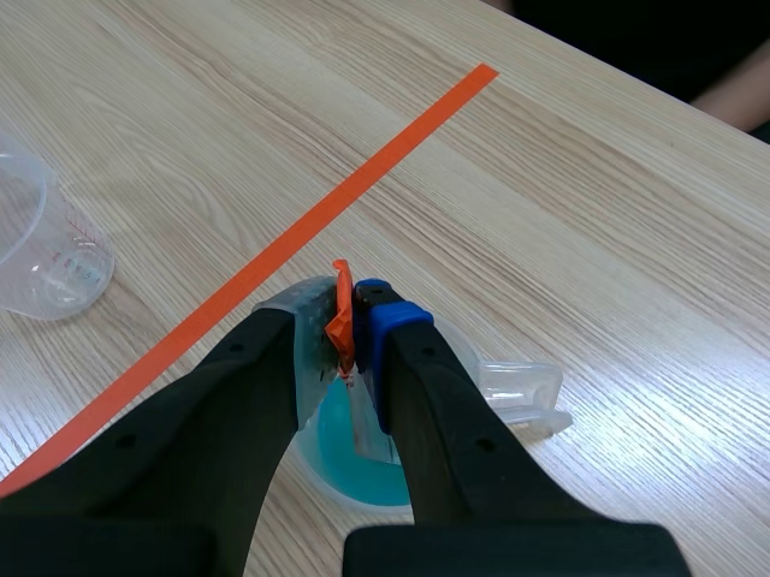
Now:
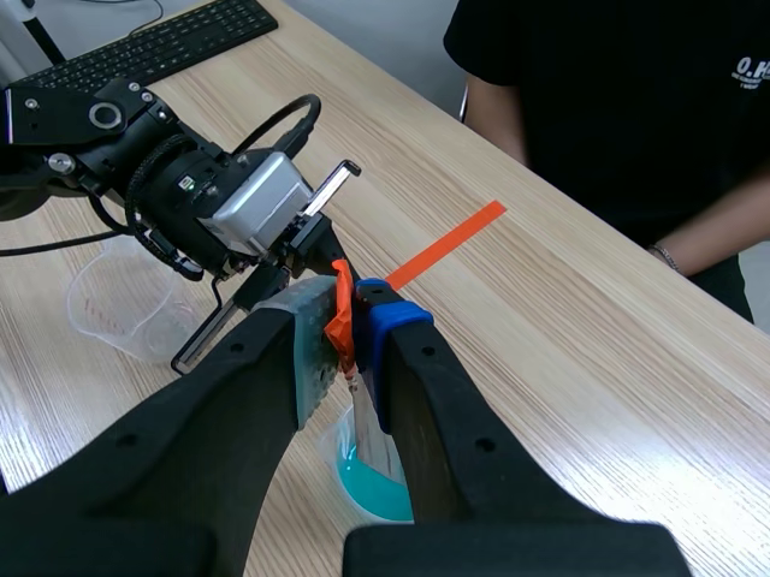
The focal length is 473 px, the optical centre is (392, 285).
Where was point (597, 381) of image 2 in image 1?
[641, 274]
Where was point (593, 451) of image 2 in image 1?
[647, 364]
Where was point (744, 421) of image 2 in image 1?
out of view
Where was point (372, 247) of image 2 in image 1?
[328, 139]
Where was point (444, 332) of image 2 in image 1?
[432, 234]
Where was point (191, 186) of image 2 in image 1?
out of view
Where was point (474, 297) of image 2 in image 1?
[468, 186]
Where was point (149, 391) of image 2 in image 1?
[55, 356]
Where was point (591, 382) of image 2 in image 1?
[634, 277]
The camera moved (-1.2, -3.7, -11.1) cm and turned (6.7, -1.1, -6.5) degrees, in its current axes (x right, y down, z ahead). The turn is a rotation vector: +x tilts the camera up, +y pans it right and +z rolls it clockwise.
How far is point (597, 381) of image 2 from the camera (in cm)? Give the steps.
In image 1: (641, 274)
Lens distortion: small
Without the rotation = (641, 274) rotated by (-6.7, 1.1, 6.5) degrees = (651, 359)
Shift in x = 651 − 597 = 54 px
Pixels from centre = 651 − 392 = 259 px
Depth = (focal length × move right − pixels from centre × move ahead) / shift = (473 × (-1.2) − 259 × (-11.1)) / 54 = (-567.6 − (-2874.9)) / 54 = 2307.3 / 54 = 42.7 cm
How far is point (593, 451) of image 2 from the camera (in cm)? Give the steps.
In image 1: (647, 364)
Lens distortion: small
Without the rotation = (647, 364) rotated by (-6.7, 1.1, 6.5) degrees = (653, 454)
Shift in x = 653 − 593 = 60 px
Pixels from centre = 653 − 392 = 261 px
Depth = (focal length × move right − pixels from centre × move ahead) / shift = (473 × (-1.2) − 261 × (-11.1)) / 60 = (-567.6 − (-2897.1)) / 60 = 2329.5 / 60 = 38.8 cm
